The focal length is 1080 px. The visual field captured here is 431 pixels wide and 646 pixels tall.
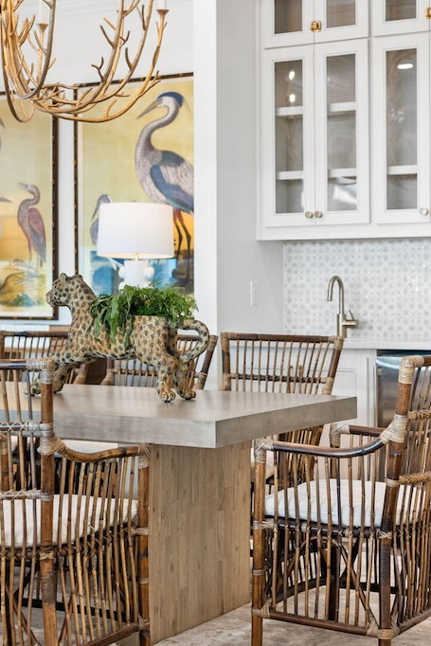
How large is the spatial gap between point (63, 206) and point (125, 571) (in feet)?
11.1

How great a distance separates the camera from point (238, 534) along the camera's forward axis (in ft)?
11.9

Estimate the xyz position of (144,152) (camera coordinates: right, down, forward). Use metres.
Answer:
(-0.38, -0.90, 5.69)

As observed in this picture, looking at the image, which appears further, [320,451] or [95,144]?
[95,144]

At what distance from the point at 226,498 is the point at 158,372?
0.57m

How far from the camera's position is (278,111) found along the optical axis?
16.8 feet

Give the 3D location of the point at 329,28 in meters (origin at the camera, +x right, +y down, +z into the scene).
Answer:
(0.52, -1.36, 4.95)

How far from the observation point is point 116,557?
2.88m

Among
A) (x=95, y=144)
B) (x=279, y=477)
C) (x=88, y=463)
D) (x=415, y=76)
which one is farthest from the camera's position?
(x=95, y=144)

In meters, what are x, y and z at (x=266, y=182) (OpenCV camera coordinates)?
(0.24, -0.67, 5.13)

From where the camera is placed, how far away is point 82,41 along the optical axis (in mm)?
5914

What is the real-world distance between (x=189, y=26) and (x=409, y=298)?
183 cm

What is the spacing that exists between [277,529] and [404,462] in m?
0.41

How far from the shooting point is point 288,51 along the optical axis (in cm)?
506

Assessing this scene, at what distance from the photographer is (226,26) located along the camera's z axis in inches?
192

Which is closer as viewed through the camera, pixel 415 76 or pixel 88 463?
pixel 88 463

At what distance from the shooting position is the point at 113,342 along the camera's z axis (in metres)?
3.25

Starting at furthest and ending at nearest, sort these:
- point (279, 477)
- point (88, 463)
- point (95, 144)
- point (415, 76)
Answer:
1. point (95, 144)
2. point (415, 76)
3. point (279, 477)
4. point (88, 463)

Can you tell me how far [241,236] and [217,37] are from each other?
35.9 inches

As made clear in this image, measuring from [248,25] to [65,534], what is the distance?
10.1 ft

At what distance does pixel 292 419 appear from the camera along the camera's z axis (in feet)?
10.3

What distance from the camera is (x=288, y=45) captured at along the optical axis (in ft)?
16.6

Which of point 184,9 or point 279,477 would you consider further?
point 184,9
